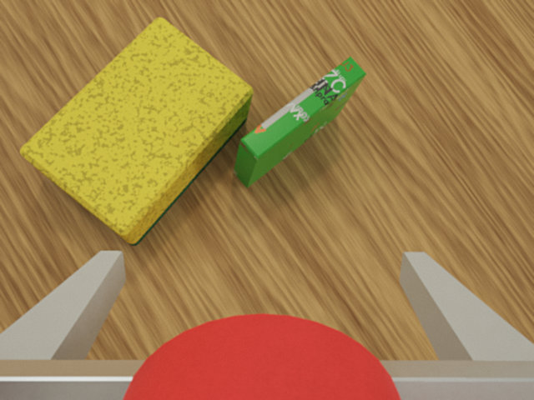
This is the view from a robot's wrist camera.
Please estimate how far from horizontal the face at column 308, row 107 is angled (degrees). around 0 deg
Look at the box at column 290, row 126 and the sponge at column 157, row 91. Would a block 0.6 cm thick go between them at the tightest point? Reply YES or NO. YES
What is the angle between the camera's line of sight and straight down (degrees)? around 16 deg
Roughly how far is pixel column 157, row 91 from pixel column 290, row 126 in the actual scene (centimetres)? around 6.5 cm
